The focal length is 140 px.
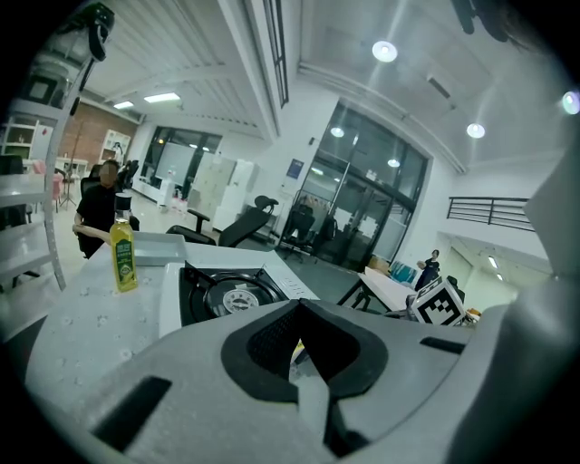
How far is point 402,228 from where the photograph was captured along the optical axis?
12.100 feet

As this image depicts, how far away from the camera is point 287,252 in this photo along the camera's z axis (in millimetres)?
3155

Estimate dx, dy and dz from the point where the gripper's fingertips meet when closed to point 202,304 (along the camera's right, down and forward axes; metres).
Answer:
(-0.166, 0.067, 0.081)

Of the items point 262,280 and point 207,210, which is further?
point 207,210

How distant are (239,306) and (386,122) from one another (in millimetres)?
5109

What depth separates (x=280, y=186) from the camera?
10.327 feet

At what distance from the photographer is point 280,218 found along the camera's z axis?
10.657ft

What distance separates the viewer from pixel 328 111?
2.876 m

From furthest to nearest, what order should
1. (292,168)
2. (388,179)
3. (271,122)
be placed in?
1. (388,179)
2. (292,168)
3. (271,122)

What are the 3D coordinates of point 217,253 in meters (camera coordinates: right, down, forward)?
(-0.308, 0.081, 0.498)

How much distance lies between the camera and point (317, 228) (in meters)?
3.503

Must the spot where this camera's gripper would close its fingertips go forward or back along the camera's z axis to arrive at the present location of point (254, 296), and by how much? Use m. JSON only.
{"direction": "forward", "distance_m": 0.146}

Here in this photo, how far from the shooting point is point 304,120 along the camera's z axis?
9.539ft

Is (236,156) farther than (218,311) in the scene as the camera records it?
Yes

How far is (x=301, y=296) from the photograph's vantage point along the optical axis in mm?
319

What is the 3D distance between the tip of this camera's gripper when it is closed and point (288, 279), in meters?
0.280

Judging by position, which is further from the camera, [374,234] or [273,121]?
[374,234]

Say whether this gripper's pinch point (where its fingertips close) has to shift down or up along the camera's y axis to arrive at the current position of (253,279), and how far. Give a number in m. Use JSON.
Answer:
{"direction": "down", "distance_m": 0.055}

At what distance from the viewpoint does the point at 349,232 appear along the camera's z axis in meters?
3.616

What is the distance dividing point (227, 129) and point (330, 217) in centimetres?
364.2

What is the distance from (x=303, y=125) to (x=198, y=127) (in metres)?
3.121

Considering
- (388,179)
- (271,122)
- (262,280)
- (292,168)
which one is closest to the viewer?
(262,280)

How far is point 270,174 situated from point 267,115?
1.304m

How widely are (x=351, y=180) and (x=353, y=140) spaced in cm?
122.8

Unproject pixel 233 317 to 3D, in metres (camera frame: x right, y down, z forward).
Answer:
(-0.042, 0.057, 0.079)

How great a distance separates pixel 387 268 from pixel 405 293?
8.788 ft

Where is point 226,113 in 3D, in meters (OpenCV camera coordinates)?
(-1.658, -2.848, 2.449)
